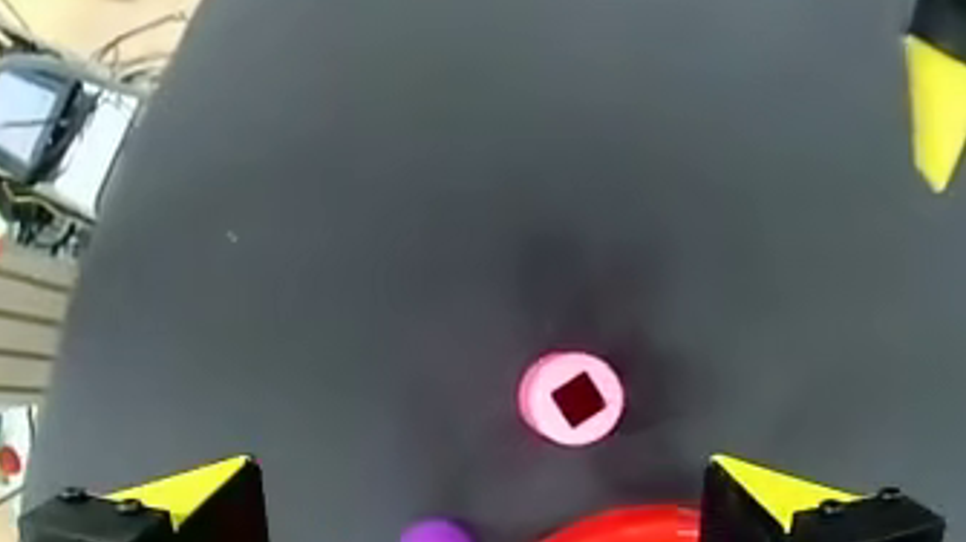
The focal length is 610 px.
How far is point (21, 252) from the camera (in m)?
0.447
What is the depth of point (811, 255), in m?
0.284
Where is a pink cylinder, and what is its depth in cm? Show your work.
Location: (569, 396)
Endpoints: (517, 399), (624, 399)
Apparent span = 624 - 517 = 107 px
Real span ~ 4.0 cm
Depth = focal length * real span / apparent span = 610 * 4.0 / 107 = 22.8 cm
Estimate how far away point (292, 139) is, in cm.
29.8
